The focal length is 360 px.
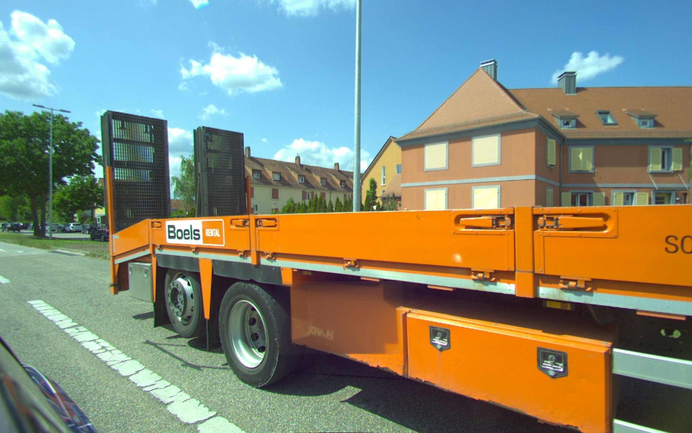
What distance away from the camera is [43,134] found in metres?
29.2

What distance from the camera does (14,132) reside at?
95.1ft

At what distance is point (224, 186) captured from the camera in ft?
23.0

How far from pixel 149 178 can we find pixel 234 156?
1.68 meters

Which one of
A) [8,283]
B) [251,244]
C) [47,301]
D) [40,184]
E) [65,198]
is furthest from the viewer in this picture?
[65,198]

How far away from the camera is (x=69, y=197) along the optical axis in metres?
61.1

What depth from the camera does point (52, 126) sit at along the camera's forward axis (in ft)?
99.9

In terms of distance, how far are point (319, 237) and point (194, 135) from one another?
5263 millimetres

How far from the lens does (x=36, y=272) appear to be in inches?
444

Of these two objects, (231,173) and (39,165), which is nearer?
(231,173)

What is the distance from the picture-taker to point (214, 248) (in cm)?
347

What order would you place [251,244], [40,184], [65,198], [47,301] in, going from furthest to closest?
1. [65,198]
2. [40,184]
3. [47,301]
4. [251,244]

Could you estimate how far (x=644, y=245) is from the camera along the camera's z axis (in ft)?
4.63

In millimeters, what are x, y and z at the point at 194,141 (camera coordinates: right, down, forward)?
(-2776, -1362, 6831)

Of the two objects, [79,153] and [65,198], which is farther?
[65,198]

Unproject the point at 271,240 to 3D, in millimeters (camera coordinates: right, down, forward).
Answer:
(-550, 192, 2863)

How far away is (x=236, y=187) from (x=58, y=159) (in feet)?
98.7

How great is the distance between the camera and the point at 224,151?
701 centimetres

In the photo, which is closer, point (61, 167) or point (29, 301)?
point (29, 301)

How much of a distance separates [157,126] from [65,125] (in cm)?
3290

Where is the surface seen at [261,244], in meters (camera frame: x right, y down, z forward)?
(-0.65, 0.23, 2.96)

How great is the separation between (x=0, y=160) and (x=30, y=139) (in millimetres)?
2967

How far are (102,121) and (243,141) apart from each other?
2.38 m
